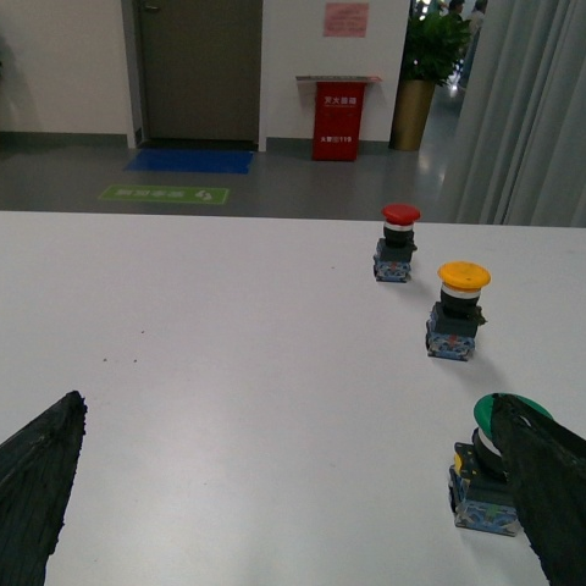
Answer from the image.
Q1. How far is the red button located at (397, 242) from me, looking through this camera?
A1. 485 mm

Q2. Estimate the left/right move needed to align the gripper with the red button located at (397, 242).
A2. Right by 148 mm

Q3. how far in front of the tool tip is the green button located at (492, 466), along the approach
A3. 92 mm

Q4. To center the green button located at (492, 466) on the gripper's axis, what sideways and vertical motion is required?
A4. Right by 118 mm, down by 124 mm

